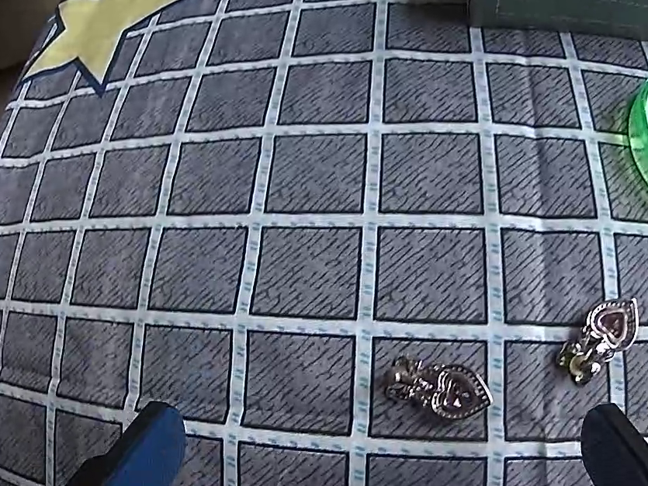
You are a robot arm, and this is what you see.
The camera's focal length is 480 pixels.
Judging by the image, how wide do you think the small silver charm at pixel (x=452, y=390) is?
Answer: 0.6 in
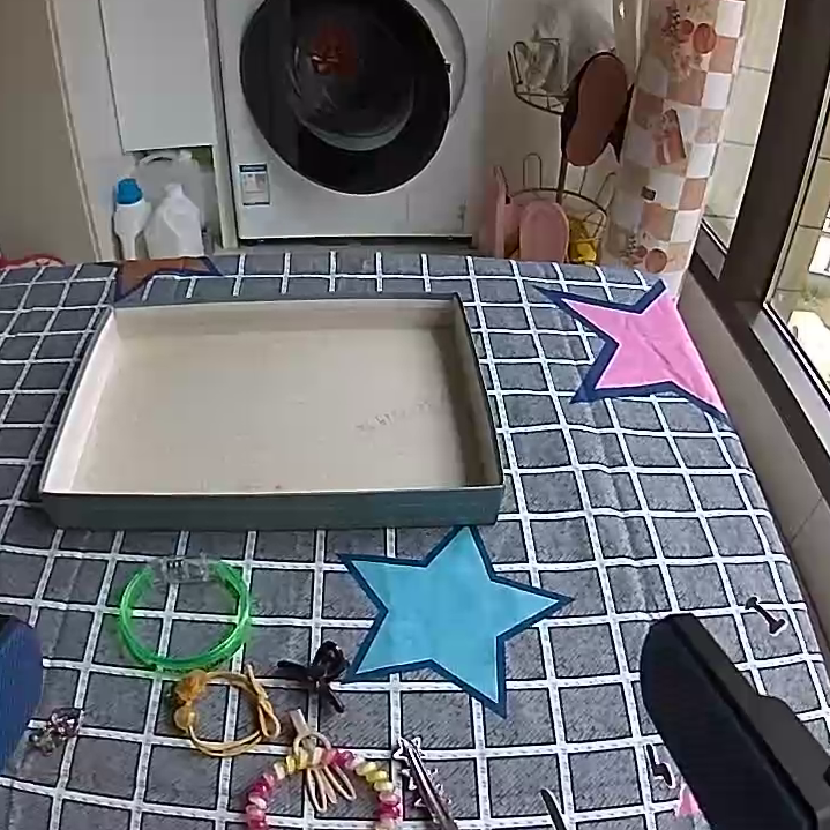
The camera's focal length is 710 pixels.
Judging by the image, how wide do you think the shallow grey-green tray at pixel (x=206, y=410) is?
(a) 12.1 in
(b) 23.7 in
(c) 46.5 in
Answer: (a) 12.1 in
